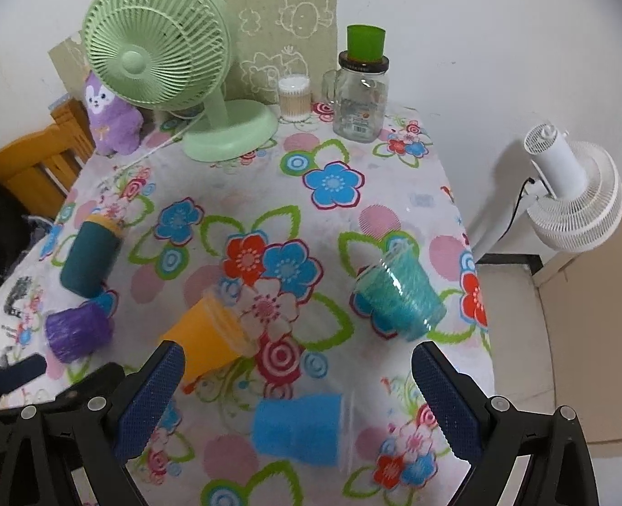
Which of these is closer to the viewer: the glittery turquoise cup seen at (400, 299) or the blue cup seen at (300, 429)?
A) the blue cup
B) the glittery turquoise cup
A
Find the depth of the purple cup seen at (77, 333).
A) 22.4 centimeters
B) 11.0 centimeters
A
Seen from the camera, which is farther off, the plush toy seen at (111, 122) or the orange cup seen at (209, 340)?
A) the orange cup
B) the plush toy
B
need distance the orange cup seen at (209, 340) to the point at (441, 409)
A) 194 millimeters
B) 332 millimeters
A
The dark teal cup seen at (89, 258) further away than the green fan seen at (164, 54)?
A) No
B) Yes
B
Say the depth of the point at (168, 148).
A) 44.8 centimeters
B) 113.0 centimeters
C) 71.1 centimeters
A
